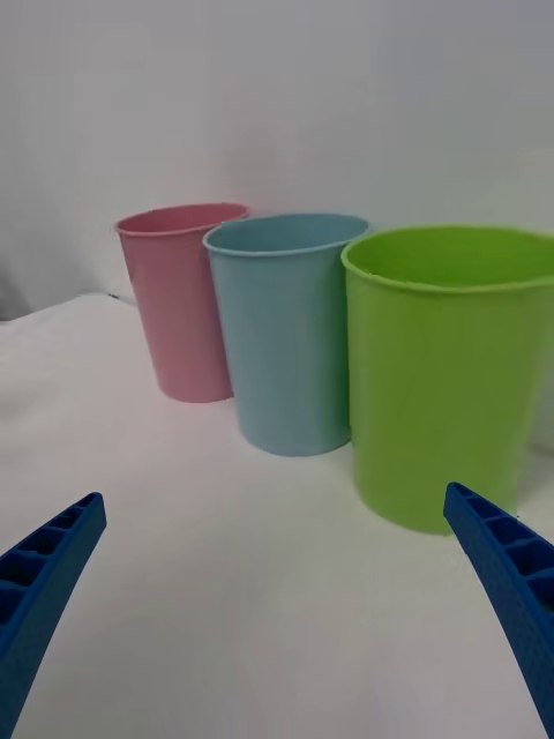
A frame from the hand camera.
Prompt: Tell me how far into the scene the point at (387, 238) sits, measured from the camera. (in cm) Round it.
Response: 40 cm

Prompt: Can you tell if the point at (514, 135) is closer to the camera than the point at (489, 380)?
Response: no

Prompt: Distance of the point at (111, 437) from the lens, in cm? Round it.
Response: 55 cm

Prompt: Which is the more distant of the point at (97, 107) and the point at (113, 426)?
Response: the point at (97, 107)

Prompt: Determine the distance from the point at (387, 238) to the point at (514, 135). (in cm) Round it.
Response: 12 cm

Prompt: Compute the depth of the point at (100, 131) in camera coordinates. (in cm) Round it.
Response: 74 cm

